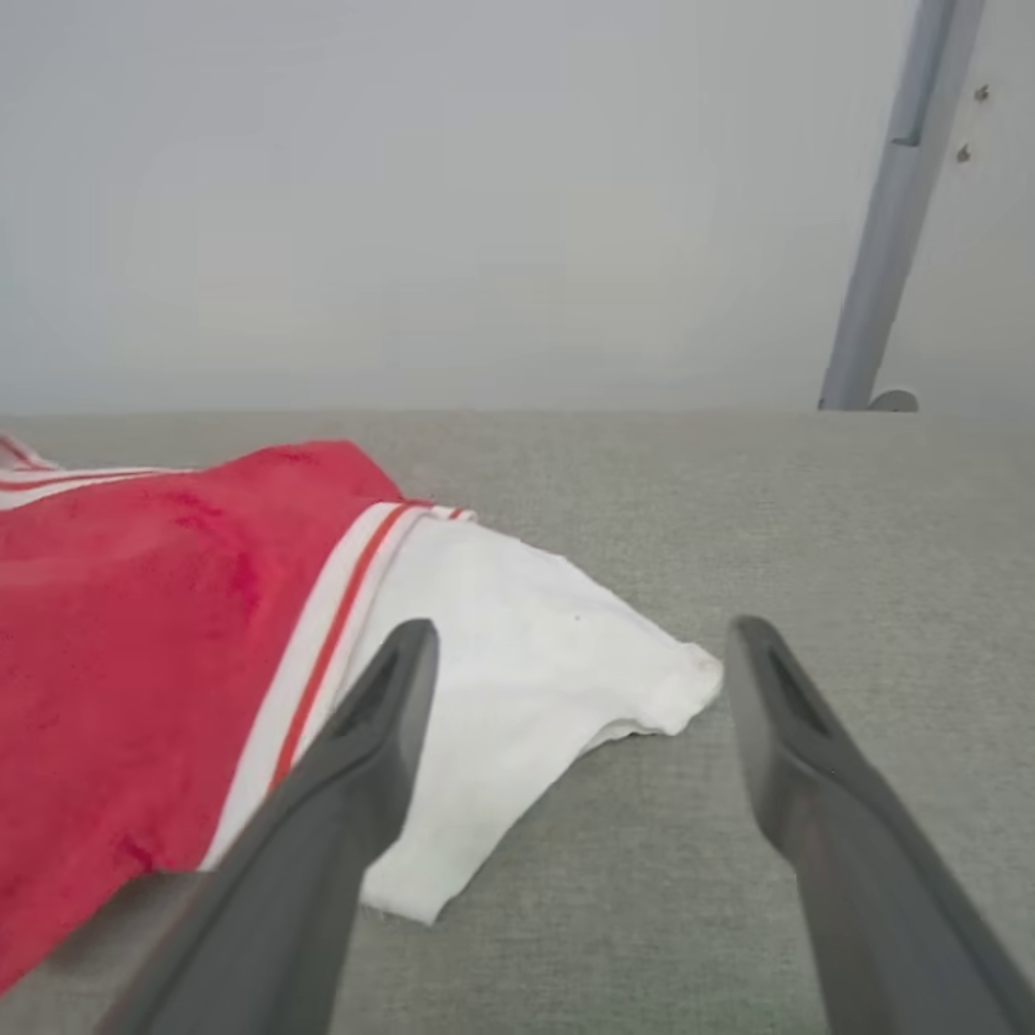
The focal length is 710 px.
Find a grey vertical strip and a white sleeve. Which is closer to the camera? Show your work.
Grey vertical strip: at (889, 232), depth ≈ 48.7 cm
White sleeve: at (569, 677), depth ≈ 20.6 cm
Comparison: 20.6 < 48.7
Closer to the camera: white sleeve
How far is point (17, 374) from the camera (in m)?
0.466
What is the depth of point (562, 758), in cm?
19.6
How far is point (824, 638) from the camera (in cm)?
24.5
